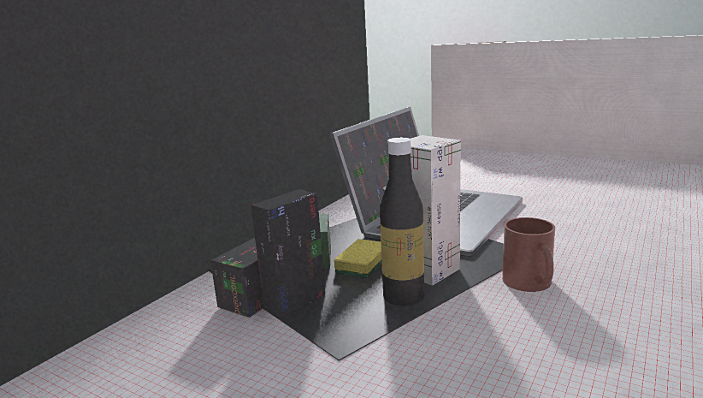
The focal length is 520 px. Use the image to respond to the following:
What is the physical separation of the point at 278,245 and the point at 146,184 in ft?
1.594

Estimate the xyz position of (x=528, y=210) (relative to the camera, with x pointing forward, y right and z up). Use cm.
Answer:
(107.1, 36.4, -2.5)

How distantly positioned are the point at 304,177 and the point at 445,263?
0.777 meters

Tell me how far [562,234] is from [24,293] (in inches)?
36.86

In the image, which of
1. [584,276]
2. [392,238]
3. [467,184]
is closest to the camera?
[392,238]

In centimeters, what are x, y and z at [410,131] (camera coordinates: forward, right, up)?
(117.9, 13.5, 15.3)

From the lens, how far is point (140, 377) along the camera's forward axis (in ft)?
2.027

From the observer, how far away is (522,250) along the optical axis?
74.0 centimetres

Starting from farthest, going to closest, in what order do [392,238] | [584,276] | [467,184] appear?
1. [467,184]
2. [584,276]
3. [392,238]

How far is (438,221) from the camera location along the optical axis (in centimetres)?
76.4

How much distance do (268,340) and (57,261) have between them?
1.558 ft

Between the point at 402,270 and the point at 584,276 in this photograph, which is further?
the point at 584,276

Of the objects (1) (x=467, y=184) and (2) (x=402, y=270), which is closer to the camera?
(2) (x=402, y=270)

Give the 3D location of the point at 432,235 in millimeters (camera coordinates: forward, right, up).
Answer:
(760, 118, -54)

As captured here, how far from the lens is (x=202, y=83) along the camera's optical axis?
114.3cm

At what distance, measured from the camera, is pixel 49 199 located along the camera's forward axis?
0.888 metres

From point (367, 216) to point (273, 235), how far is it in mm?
335

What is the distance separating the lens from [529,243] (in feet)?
2.403

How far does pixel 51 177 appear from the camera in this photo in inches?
34.94

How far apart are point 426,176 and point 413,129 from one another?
472mm

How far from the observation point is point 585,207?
1.070 meters

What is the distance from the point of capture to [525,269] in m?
0.746
